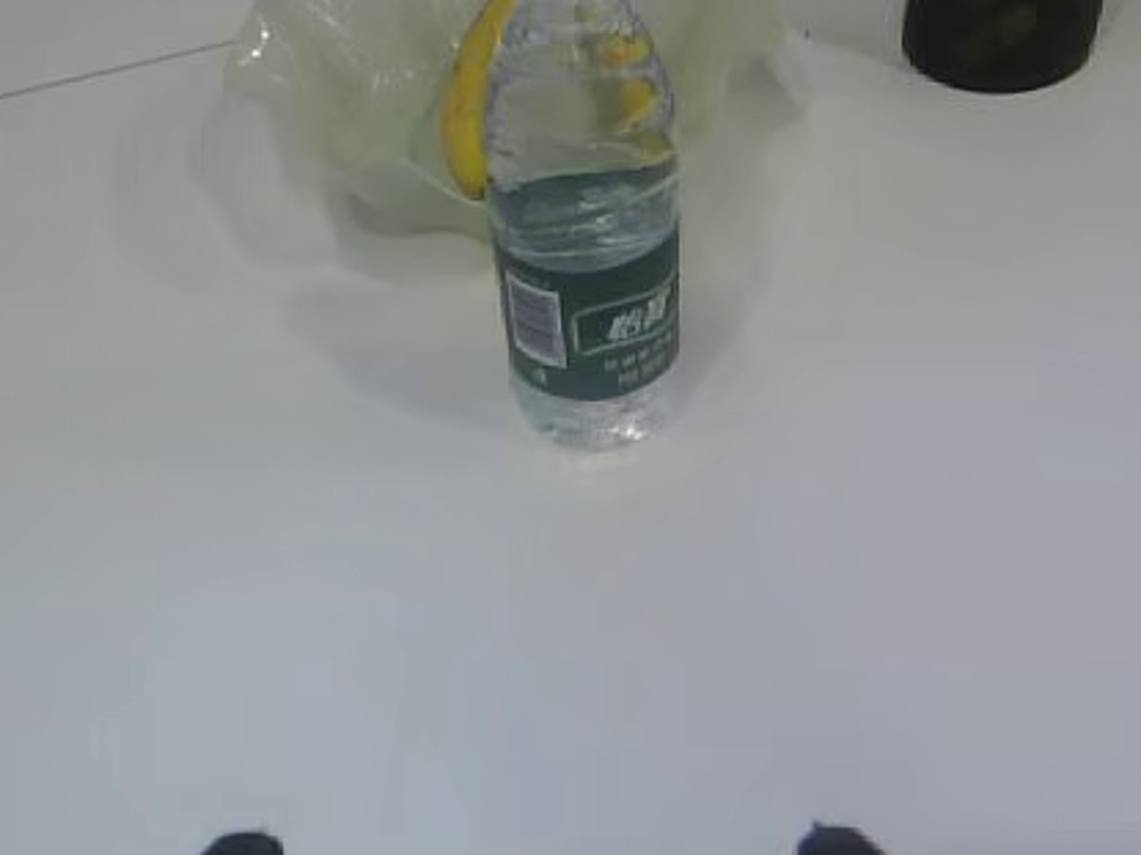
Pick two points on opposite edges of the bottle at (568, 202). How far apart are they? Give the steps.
Physical span ≈ 5.7 cm
Edges: (487, 206), (677, 198)
Span in the image = √((677 − 487)² + (206 − 198)²) = 190 px
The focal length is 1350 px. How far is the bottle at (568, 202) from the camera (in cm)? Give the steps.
Distance = focal length × physical span / span in the image = 1350 × 5.7 / 190 = 40.5 cm
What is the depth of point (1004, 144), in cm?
55.0
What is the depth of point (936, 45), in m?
0.575
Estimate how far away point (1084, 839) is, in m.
0.359
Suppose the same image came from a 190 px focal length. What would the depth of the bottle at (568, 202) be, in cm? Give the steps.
Distance = focal length × physical span / span in the image = 190 × 5.7 / 190 = 5.7 cm
